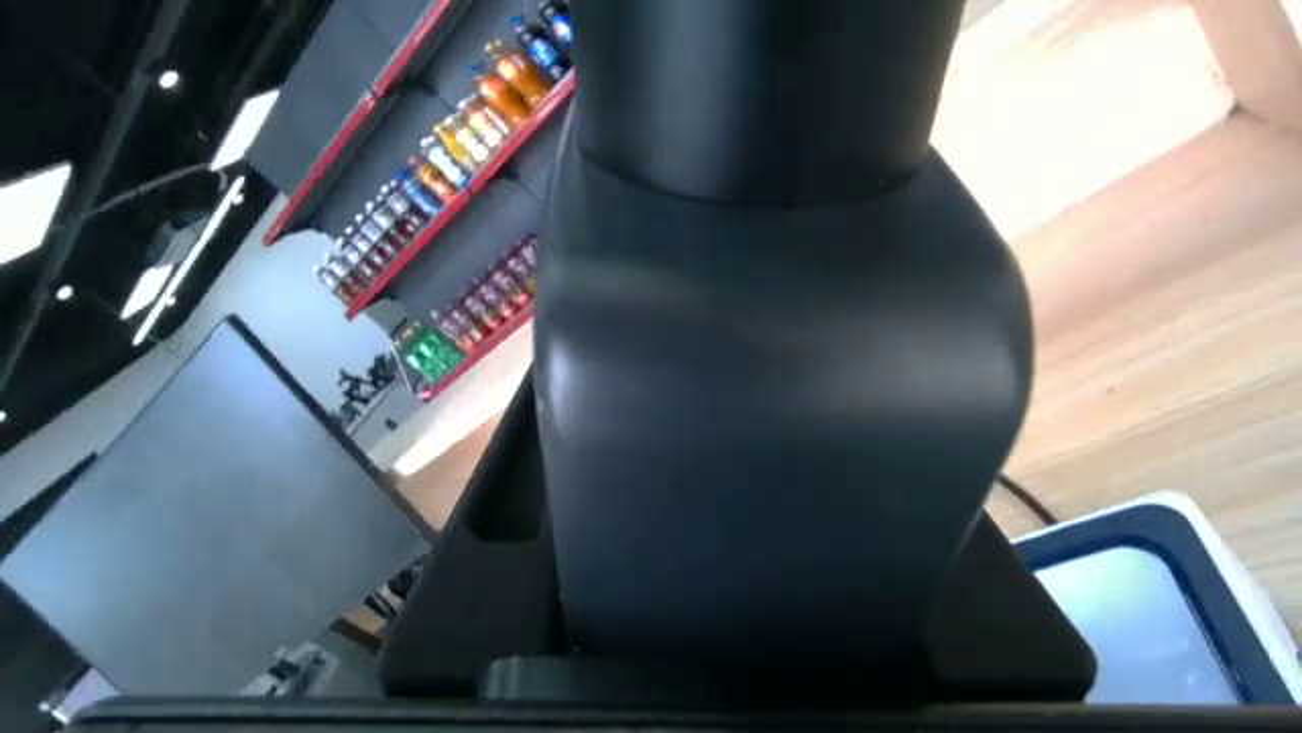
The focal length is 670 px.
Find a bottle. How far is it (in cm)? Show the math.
Position in the image: (513, 64)
Endpoints: (489, 43), (543, 96)
Apparent span = sqrt((543 - 489)**2 + (96 - 43)**2) = 76 px
Real span ~ 21.0 cm
Depth = focal length * real span / apparent span = 670 * 21.0 / 76 = 185.1 cm
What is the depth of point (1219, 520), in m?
0.275
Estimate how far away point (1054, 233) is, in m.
0.478
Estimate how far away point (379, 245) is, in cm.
215.4
